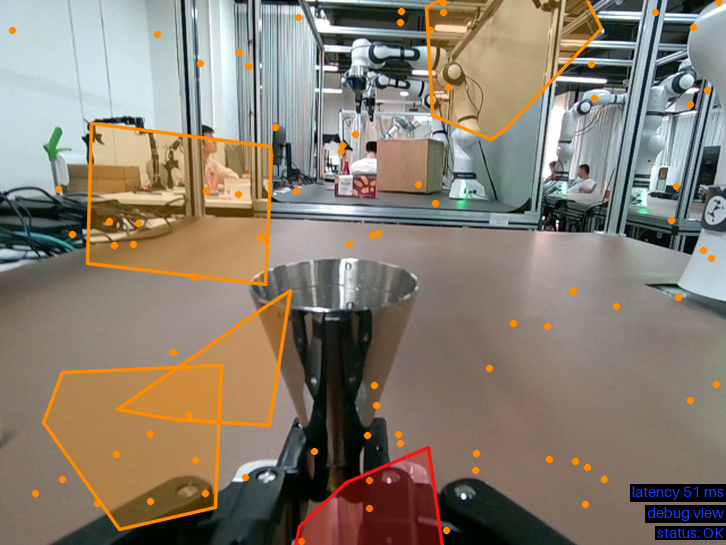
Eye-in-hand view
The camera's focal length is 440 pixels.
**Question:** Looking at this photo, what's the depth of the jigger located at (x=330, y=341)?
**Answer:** 102 mm

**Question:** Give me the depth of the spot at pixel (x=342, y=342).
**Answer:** 103 mm

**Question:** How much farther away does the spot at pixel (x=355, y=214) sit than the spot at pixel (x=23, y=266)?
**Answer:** 1090 mm

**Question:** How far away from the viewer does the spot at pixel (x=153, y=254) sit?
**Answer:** 743 mm

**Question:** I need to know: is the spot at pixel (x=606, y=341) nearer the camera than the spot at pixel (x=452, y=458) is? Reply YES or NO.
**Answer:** NO

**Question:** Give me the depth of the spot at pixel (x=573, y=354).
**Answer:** 393 mm

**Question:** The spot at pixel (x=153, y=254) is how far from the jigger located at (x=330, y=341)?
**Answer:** 734 mm

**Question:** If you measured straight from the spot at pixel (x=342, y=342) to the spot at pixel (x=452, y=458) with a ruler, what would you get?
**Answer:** 175 mm

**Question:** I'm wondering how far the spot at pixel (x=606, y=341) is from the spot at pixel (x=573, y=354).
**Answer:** 64 mm

